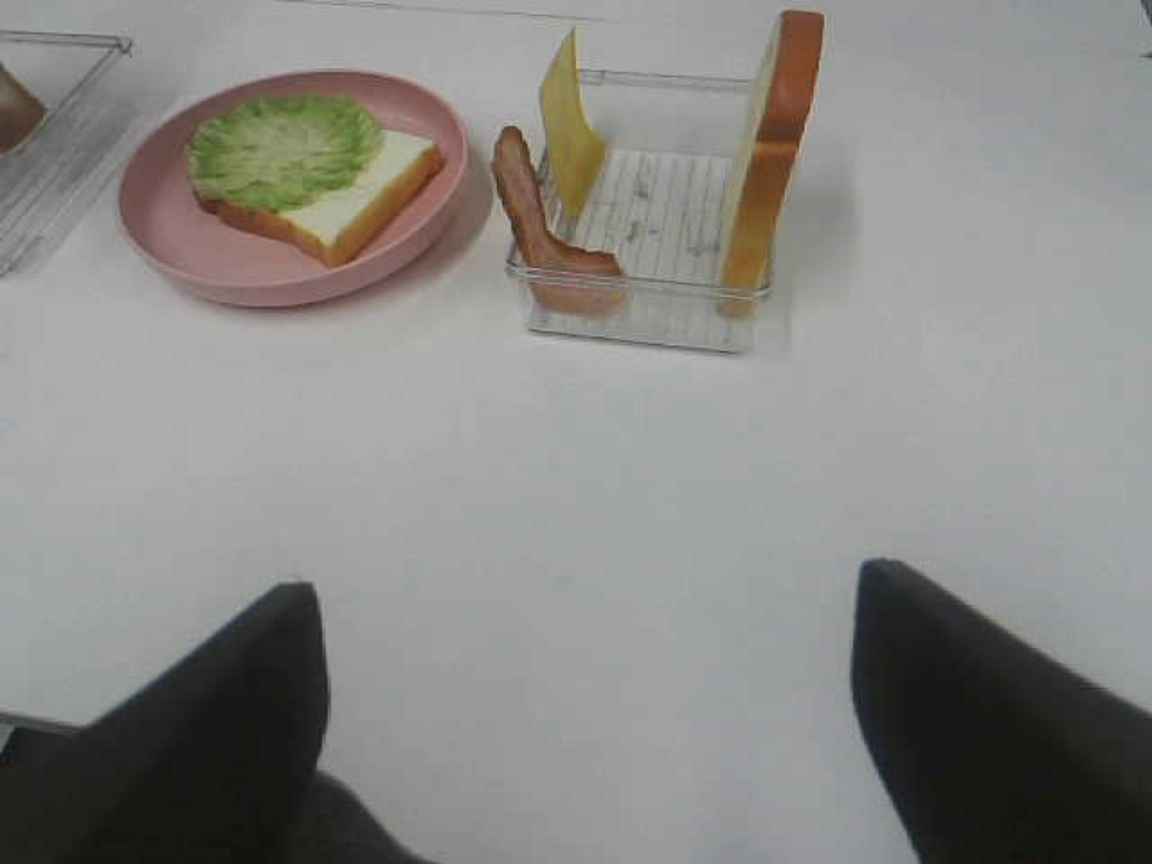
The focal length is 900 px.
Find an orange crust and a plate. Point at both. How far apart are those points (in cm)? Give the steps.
Orange crust: pixel (265, 224), depth: about 52.2 cm
Plate: pixel (218, 261), depth: about 51.8 cm
Gap in the image plane: about 3.4 cm
Depth gap = 52.2 - 51.8 = 0.4 cm
Straight-line distance = sqrt(gap in the image plane^2 + depth gap^2) = sqrt(3.4^2 + 0.4^2) = 3.4 cm
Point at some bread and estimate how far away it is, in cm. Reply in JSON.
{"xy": [782, 94], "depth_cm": 40.2}
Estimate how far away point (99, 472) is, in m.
0.433
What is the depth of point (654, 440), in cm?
43.5
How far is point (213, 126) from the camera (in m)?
0.559
